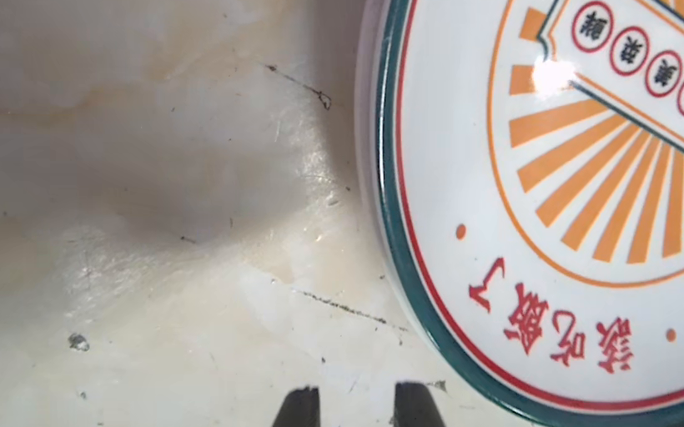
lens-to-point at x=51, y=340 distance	5.2 inches
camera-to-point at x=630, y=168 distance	5.8 inches
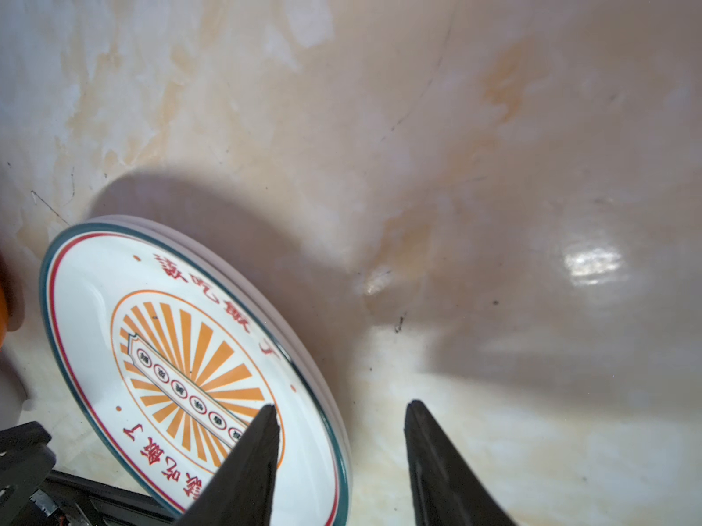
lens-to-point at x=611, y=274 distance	3.1 inches
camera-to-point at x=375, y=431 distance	5.1 inches
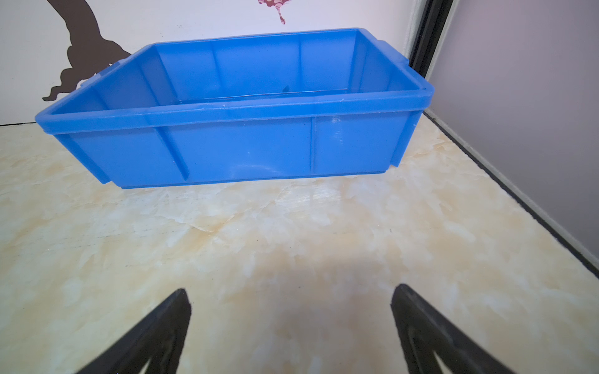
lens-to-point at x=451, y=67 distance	14.4 inches
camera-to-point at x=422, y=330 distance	3.0 inches
